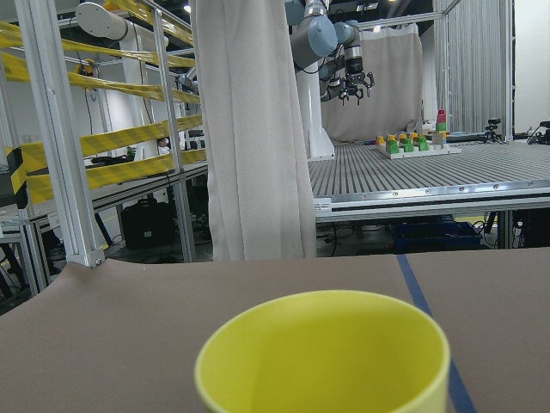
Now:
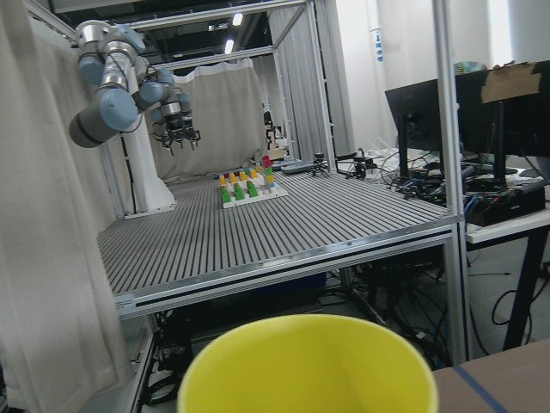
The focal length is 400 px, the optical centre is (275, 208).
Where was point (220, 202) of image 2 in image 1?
[384, 155]
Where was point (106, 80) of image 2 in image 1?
[310, 11]
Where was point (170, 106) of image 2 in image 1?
[353, 49]
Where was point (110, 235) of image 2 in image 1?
hidden
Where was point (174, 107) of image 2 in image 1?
[356, 51]
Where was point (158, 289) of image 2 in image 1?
[354, 198]
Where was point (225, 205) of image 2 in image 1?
[392, 155]
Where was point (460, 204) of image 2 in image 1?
out of view
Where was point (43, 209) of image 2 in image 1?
[270, 105]
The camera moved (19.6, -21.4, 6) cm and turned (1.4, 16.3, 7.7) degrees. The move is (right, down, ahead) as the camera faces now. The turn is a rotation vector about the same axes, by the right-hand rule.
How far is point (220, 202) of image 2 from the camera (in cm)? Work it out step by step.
Match in image 1: (384, 155)
Lens distortion: small
With the camera's turn undone = (384, 155) rotated by (-1.4, -16.3, -7.7) degrees = (261, 160)
Shift in y = 160 - 202 = -42 px
Pixels from centre = 160 - 208 = -48 px
Depth = (focal length × move down - pixels from centre × move ahead) / shift = (400 × (-21.4) - (-48) × 6) / (-42) = (-8560 - (-288)) / (-42) = -8272 / (-42) = 197.0 cm
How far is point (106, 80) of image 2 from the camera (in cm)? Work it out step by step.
Match in image 1: (310, 11)
Lens distortion: small
With the camera's turn undone = (310, 11) rotated by (-1.4, -16.3, -7.7) degrees = (169, 23)
Shift in x = 169 - 106 = 63 px
Pixels from centre = 169 - 275 = -106 px
Depth = (focal length × move right - pixels from centre × move ahead) / shift = (400 × 19.6 - (-106) × 6) / 63 = (7840 - (-636)) / 63 = 8476 / 63 = 134.5 cm
